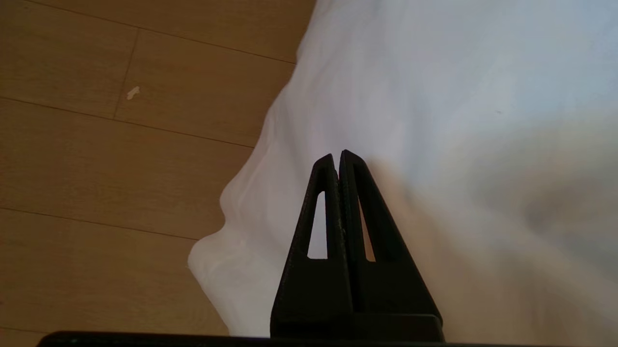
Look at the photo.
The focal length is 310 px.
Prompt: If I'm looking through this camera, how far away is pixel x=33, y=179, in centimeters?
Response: Approximately 54.4cm.

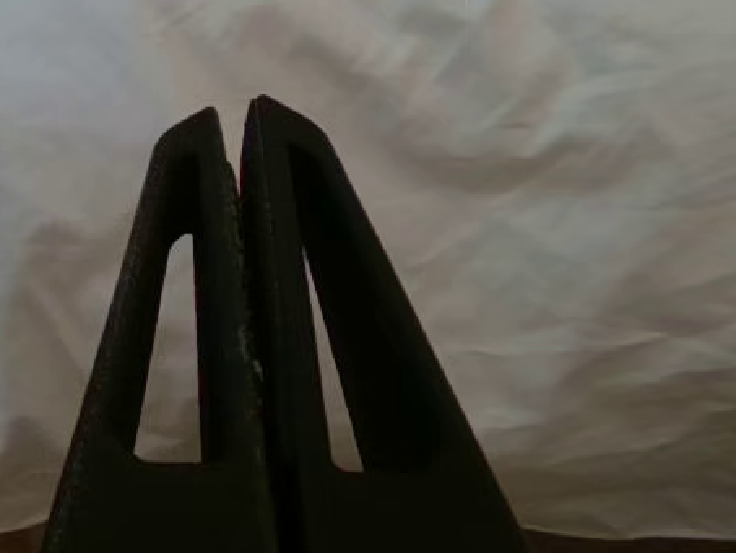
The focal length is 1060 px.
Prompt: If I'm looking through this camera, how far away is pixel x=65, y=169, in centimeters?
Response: Approximately 36.6cm.

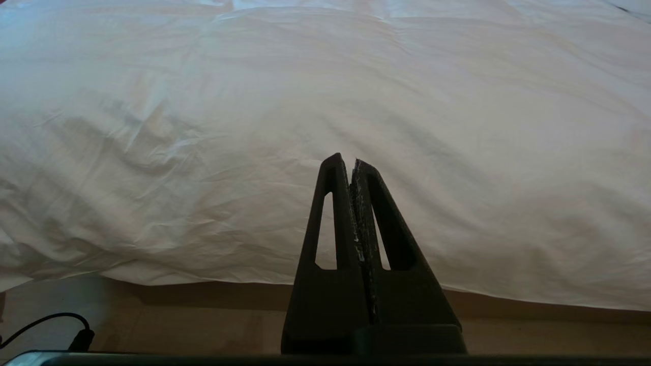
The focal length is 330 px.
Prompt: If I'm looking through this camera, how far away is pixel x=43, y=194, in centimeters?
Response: Approximately 37.8cm.

